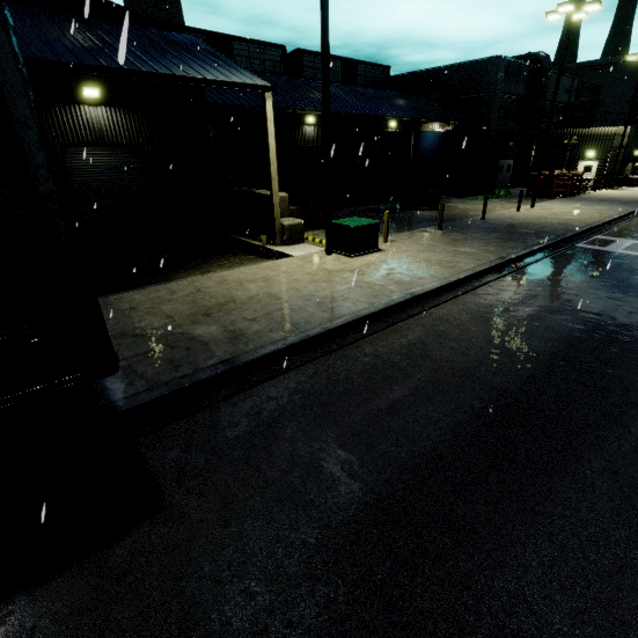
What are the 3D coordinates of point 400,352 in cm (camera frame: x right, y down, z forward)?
(160, 68, 722)

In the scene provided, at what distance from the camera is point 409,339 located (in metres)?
7.69

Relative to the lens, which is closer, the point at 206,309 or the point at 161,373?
the point at 161,373

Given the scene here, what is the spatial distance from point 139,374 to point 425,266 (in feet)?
28.4

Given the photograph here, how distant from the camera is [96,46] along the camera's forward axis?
38.1 feet

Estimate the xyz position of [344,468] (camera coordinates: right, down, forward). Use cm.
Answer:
(33, 188, 460)

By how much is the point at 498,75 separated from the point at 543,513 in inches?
1384

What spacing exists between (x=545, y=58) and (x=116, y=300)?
132ft

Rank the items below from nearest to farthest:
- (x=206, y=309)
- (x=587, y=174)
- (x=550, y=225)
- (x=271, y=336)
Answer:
(x=271, y=336)
(x=206, y=309)
(x=550, y=225)
(x=587, y=174)

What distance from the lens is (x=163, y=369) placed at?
6.41 metres

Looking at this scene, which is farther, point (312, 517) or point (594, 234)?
point (594, 234)

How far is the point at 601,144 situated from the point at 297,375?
3871cm

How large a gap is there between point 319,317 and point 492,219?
49.8 feet

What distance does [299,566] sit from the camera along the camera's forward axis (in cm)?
353

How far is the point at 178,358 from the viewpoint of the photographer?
22.2 feet

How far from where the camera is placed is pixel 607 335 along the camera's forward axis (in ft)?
24.9

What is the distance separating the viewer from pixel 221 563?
11.8ft

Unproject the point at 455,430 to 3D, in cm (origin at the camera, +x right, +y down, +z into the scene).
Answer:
(194, 159, 515)

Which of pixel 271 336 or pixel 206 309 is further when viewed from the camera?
pixel 206 309

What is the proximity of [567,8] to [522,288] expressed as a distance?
17939 millimetres

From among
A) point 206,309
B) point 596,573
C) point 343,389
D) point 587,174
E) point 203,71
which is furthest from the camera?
point 587,174

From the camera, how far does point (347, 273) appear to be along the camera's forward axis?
437 inches

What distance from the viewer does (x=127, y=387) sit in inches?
235
